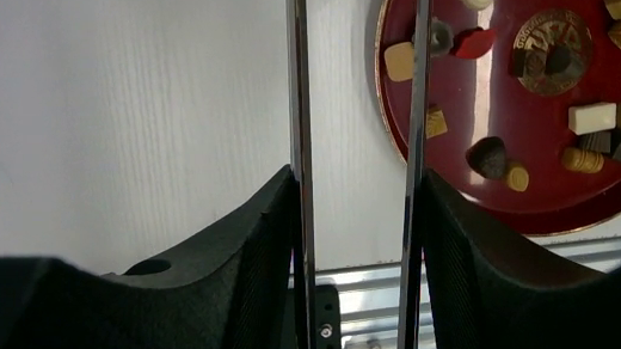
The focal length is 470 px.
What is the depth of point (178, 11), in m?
0.325
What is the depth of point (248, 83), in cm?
34.5
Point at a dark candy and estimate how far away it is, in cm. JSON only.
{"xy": [487, 157], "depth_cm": 37.4}
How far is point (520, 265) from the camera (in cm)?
7.2
